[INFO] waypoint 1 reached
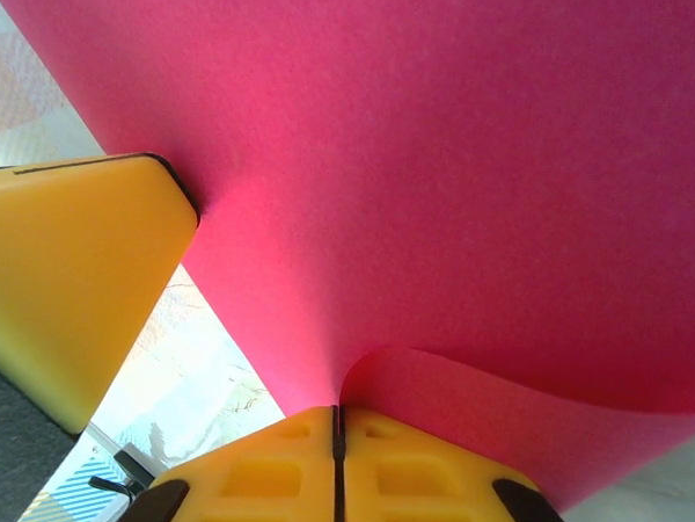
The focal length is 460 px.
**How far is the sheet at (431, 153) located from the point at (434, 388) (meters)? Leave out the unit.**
0.037

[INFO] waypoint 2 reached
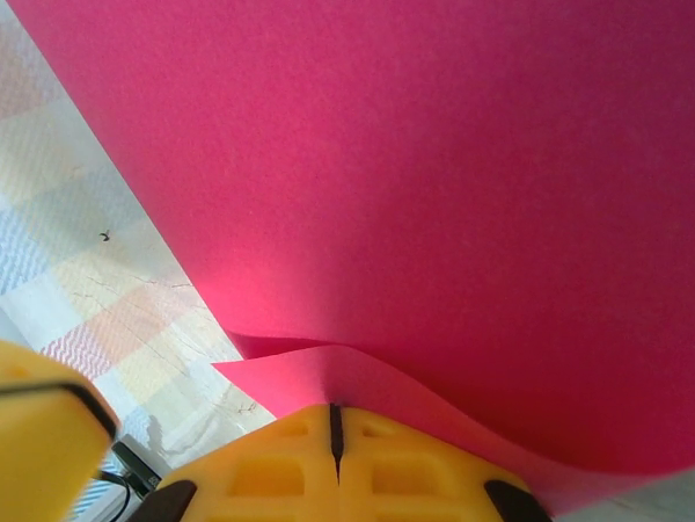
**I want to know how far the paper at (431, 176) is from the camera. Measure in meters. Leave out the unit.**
0.049

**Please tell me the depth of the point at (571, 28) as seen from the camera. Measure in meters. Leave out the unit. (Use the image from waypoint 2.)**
0.034

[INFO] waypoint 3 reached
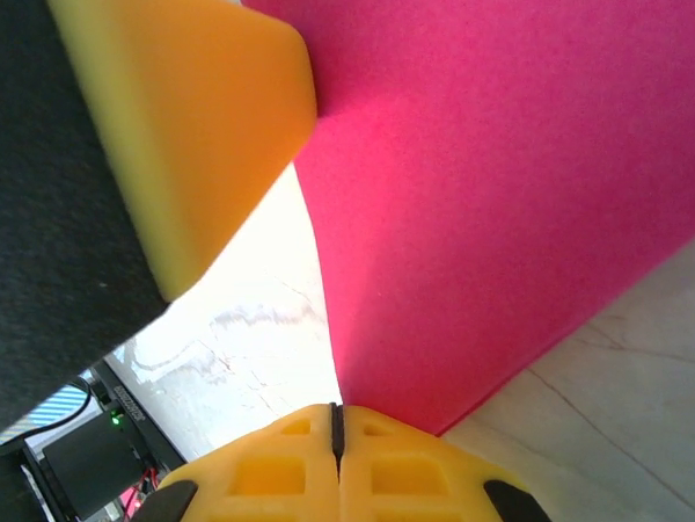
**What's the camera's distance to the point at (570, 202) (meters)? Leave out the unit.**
0.052

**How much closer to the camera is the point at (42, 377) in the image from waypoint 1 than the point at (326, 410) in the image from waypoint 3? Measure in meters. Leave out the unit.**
0.029

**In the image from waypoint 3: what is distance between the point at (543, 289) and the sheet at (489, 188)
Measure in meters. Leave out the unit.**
0.015

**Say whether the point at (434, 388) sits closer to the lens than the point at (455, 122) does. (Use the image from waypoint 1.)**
No.

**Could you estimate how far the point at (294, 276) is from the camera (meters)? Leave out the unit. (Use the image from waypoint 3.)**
0.100

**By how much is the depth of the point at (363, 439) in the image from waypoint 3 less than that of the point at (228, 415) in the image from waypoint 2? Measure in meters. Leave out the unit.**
0.074

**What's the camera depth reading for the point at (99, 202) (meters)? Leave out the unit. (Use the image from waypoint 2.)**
0.116

